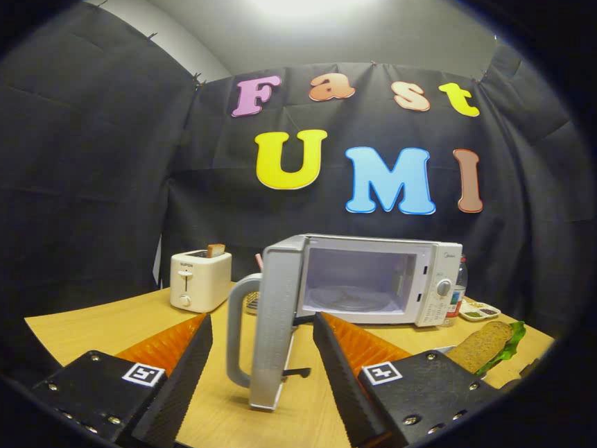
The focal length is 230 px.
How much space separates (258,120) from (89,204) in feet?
2.81

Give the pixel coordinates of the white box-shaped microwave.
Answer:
(370, 278)

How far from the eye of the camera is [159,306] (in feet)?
1.61

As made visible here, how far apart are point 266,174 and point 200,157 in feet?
1.19

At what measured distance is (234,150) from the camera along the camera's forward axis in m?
0.96

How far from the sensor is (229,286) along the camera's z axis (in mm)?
666

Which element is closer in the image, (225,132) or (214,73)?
(225,132)

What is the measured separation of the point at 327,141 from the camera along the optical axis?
0.89 meters

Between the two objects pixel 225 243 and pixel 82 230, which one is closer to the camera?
pixel 82 230

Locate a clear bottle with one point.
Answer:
(460, 289)

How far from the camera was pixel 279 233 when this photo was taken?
0.89m

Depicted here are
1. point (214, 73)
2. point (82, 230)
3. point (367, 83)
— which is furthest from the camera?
point (214, 73)

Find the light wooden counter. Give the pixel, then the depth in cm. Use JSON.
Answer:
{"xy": [92, 326], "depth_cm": 28.2}

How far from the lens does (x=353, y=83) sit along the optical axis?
924 millimetres

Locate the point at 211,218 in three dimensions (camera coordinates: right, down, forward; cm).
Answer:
(-38.0, -2.7, 94.0)

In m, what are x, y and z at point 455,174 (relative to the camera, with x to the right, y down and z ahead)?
(0.651, -0.230, 0.748)

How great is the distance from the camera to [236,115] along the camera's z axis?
100.6 centimetres

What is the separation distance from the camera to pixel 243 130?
97.4cm

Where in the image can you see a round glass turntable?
(347,297)

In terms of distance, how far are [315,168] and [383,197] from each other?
0.29 m

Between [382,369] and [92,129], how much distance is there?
1039mm
